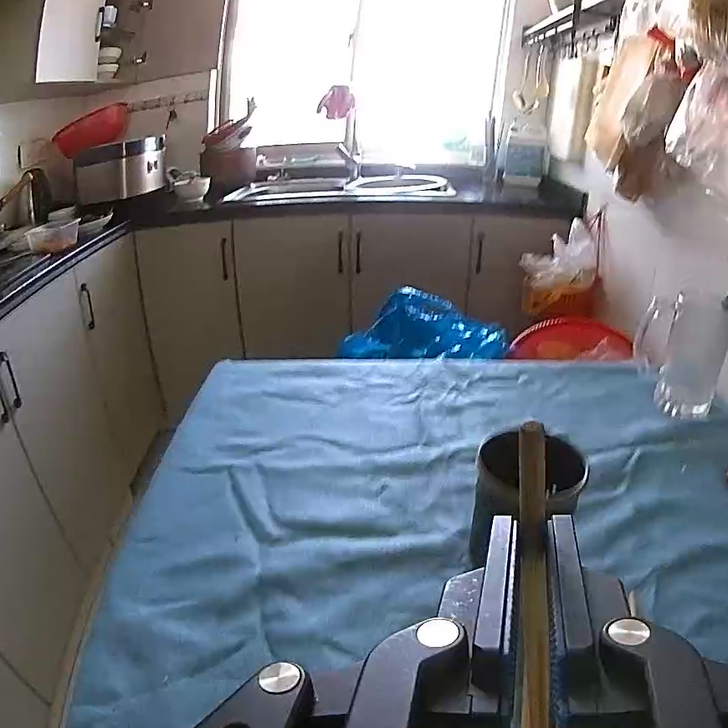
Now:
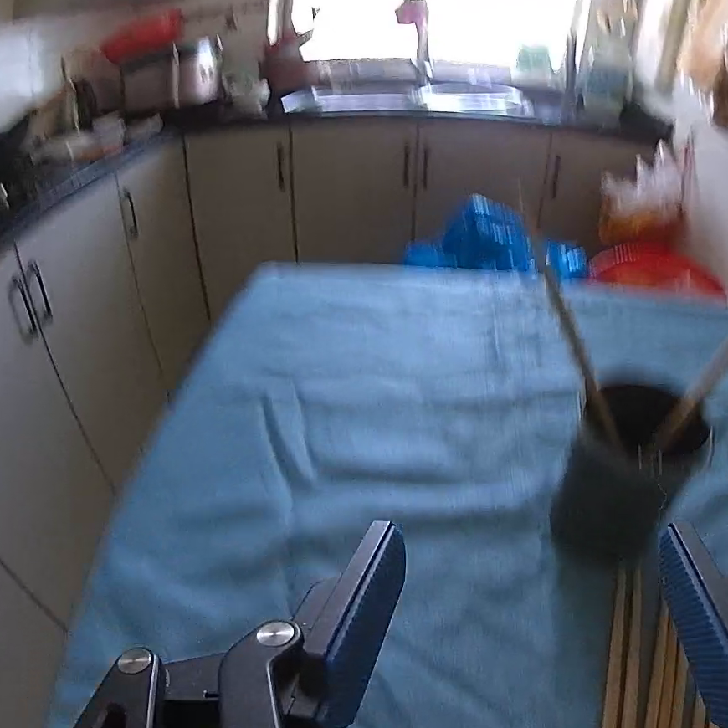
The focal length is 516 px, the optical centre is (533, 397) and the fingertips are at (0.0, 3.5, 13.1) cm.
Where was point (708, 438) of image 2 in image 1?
[592, 473]
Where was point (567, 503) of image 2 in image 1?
[481, 536]
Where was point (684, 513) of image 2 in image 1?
[582, 541]
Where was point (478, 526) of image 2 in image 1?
[412, 560]
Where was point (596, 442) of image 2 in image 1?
[500, 486]
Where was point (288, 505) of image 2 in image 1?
[256, 555]
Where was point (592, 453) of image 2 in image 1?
[499, 496]
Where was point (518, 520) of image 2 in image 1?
[444, 553]
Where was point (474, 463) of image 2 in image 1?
[406, 513]
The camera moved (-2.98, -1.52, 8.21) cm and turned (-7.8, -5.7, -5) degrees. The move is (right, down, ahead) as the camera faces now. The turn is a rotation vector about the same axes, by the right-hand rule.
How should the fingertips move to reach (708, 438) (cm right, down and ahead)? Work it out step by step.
Same point in image 1: (592, 473)
Lens distortion: too large to triangulate
Depth by eye ~ 28.5 cm
Right of the camera ~ 10.1 cm
Down from the camera ~ 2.3 cm
Offset = (right, down, depth) - fingertips = (10.1, 2.3, 28.5) - (0.0, 3.5, 13.1) = (10.1, -1.2, 15.4) cm
Between the fingers? no
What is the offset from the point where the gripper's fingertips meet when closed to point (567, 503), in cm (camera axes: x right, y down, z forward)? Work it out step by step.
Same point in image 1: (481, 536)
Lens distortion: small
Corrected for the turn = (481, 536) rotated by (7.8, 5.7, 5) degrees = (525, 460)
Shift in y = 460 - 503 = -43 px
Pixels from centre = 460 - 397 = 63 px
Depth = (focal length * move down - pixels from centre * move ahead) / shift = (516 * (-1.52) - 63 * 8.21) / (-43) = (-784.32 - 517.23) / (-43) = -1301.55 / (-43) = 30.3 cm
Right of the camera = (x - centre x) * depth / focal length = (567 - 533) * 30.3 / 516 = 2.0 cm
Down from the camera = (y - centre y) * depth / focal length = (503 - 397) * 30.3 / 516 = 6.2 cm
Offset = (right, down, depth) - fingertips = (2.0, 6.2, 30.3) - (0.0, 3.5, 13.1) = (2.0, 2.7, 17.2) cm
Between the fingers? no
